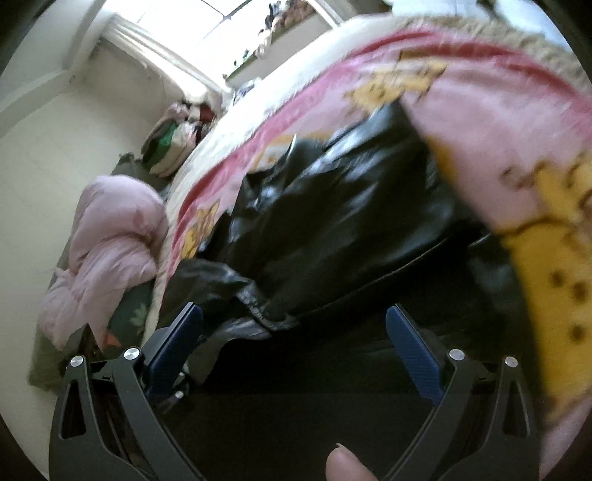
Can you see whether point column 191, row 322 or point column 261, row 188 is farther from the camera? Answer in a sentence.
I think point column 261, row 188.
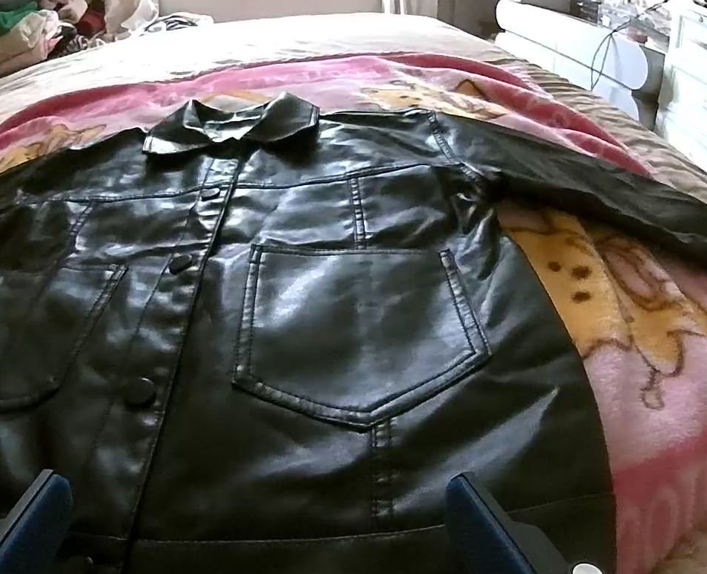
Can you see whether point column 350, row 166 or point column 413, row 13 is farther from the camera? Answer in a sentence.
I think point column 413, row 13.
